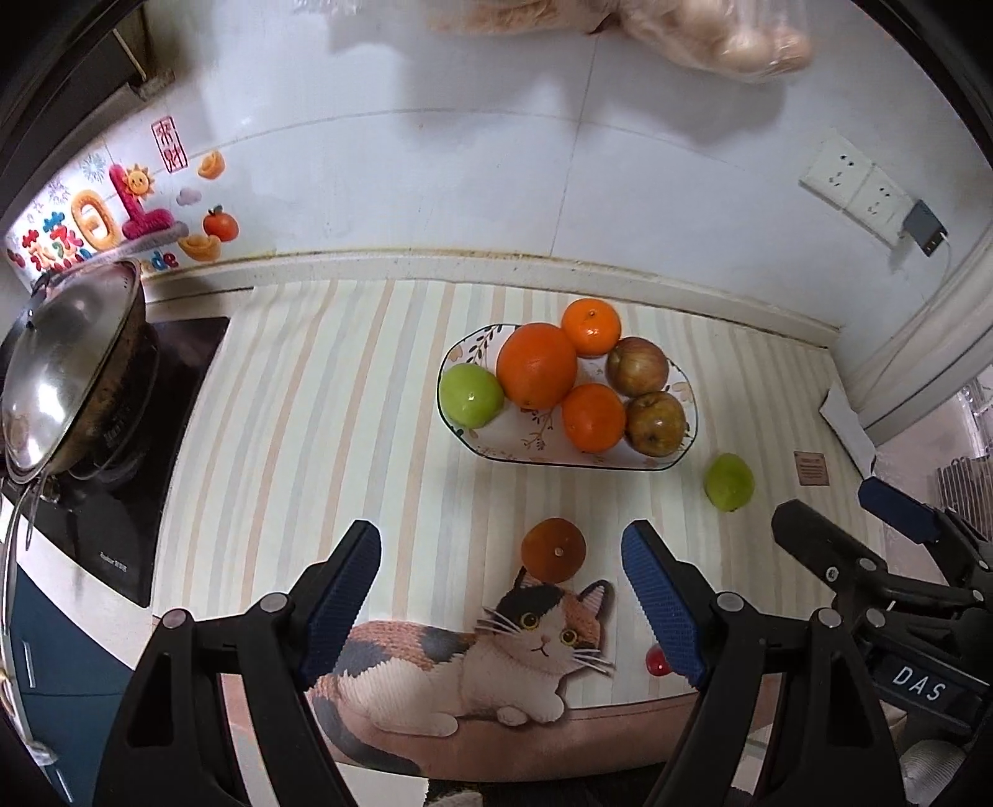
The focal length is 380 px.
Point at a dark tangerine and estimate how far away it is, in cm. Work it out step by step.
Location: (553, 550)
Endpoints: (531, 575), (576, 526)
Size in the image = sqrt((576 - 531)**2 + (575 - 526)**2) = 67 px
Real size ~ 5.5 cm
Depth = focal length * real size / size in the image = 380 * 5.5 / 67 = 31.2 cm
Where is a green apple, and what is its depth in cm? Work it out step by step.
Location: (470, 396)
Endpoints: (460, 363), (481, 427)
Size in the image = sqrt((481 - 460)**2 + (427 - 363)**2) = 67 px
Real size ~ 6.1 cm
Depth = focal length * real size / size in the image = 380 * 6.1 / 67 = 34.6 cm
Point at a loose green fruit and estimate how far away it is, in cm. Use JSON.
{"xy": [730, 482], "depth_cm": 33.6}
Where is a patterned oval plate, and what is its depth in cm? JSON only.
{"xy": [491, 455], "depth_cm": 34.9}
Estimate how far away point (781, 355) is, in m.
0.478
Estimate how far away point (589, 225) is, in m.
0.396
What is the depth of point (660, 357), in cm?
36.3
